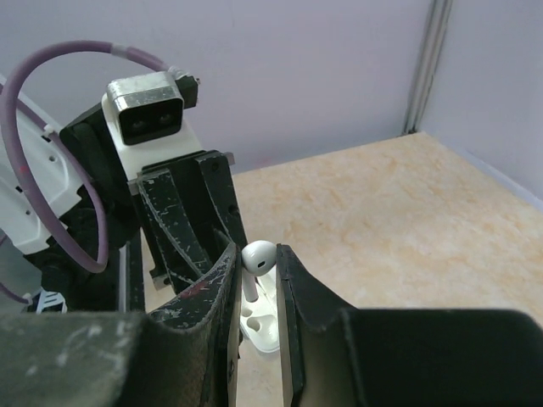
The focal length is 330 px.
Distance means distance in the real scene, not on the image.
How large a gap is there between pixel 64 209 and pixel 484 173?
762mm

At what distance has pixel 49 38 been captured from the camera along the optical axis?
535 mm

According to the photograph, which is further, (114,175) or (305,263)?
(305,263)

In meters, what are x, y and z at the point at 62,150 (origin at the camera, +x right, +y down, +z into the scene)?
(-0.191, -0.051, 0.301)

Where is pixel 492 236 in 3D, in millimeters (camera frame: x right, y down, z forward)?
(379, 53, 565)

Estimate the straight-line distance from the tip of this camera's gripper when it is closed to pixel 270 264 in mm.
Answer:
9

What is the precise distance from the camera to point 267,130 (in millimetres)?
780

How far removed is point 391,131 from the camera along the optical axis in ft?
2.964

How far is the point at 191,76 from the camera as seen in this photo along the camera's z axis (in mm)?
224

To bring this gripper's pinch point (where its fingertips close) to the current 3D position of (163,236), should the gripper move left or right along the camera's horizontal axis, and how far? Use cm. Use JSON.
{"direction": "left", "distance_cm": 7.2}

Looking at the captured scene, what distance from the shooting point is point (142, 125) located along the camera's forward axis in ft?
0.698

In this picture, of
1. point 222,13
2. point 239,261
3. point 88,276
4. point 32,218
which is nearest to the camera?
point 239,261

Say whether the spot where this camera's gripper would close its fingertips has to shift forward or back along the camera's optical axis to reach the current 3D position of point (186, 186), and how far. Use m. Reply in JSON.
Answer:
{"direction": "forward", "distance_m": 0.088}

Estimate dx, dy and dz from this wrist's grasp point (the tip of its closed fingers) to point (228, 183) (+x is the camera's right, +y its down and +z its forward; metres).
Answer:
(-0.027, -0.036, 0.088)

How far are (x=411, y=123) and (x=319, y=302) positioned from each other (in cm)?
90.9

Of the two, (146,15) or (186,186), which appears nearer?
(186,186)

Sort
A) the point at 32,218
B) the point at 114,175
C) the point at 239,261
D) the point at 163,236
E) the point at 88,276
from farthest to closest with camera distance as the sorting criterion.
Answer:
the point at 88,276, the point at 32,218, the point at 114,175, the point at 163,236, the point at 239,261

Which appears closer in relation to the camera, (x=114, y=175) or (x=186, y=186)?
(x=186, y=186)

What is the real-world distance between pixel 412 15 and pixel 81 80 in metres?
0.688

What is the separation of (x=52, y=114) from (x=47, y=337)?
715 millimetres

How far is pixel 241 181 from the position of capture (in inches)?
28.21

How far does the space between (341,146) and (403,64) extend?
0.241 meters

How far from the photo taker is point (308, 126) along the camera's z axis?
809 mm

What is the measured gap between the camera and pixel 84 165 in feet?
0.965

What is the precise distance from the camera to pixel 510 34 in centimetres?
60.0

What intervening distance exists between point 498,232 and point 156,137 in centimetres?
59.1

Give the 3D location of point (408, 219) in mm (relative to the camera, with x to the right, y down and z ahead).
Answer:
(251, 24, 606)
